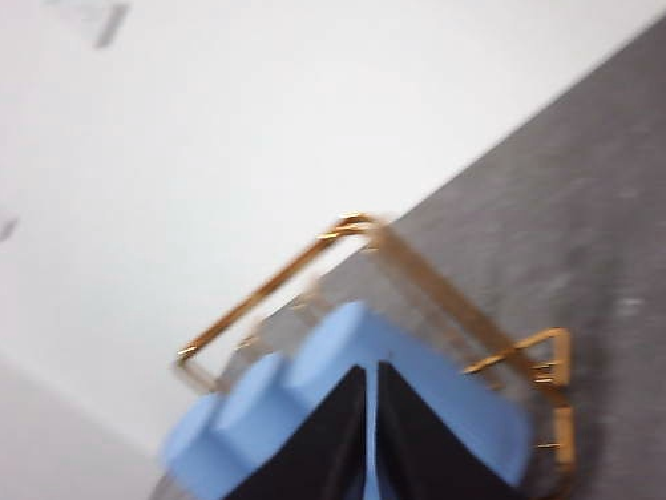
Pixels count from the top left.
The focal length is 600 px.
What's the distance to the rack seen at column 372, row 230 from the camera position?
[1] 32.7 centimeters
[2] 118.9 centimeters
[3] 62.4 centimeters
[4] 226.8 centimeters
[1] 32.7 centimeters
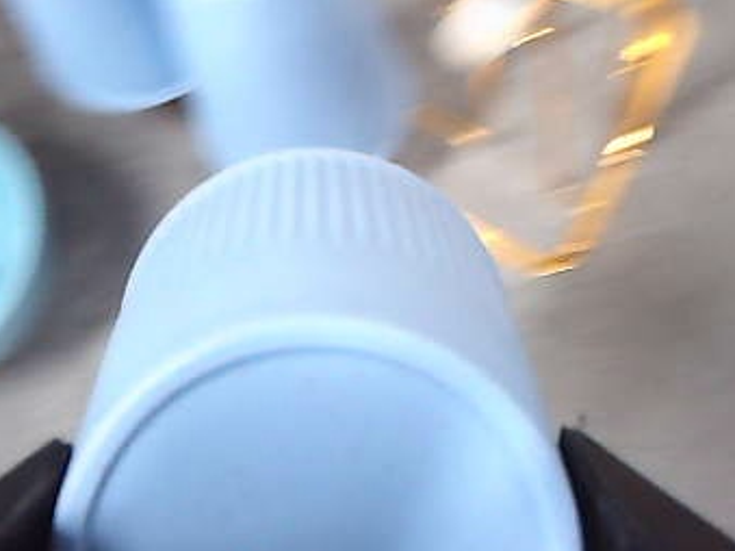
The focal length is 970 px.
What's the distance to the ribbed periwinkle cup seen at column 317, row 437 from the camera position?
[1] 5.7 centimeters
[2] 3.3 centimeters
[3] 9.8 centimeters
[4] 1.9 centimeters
[3] 9.8 centimeters
